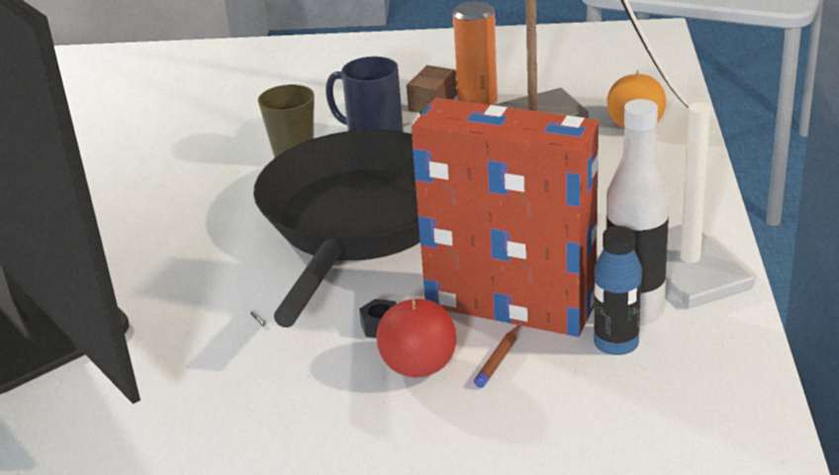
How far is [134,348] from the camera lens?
1.311m

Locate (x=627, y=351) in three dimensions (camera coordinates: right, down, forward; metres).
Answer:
(0.203, 0.111, 1.251)

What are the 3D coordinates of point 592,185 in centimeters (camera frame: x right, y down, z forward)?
(16.4, -4.9, 122.3)

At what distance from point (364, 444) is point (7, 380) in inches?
14.61

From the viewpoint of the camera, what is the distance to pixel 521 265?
1257mm

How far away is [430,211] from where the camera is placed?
1265 millimetres

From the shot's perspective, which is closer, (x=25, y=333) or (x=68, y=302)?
(x=68, y=302)

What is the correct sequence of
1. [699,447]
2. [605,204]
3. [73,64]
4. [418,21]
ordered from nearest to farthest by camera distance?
[699,447] < [605,204] < [73,64] < [418,21]

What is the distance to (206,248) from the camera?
4.775ft

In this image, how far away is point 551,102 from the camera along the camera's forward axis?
166.0 centimetres

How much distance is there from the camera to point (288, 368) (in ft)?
4.161

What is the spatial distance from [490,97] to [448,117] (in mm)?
460

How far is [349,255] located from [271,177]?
169mm

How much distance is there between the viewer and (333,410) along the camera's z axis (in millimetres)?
1212

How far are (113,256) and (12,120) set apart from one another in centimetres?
39.8

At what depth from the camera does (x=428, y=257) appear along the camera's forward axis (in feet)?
4.261

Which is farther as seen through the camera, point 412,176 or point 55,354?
point 412,176

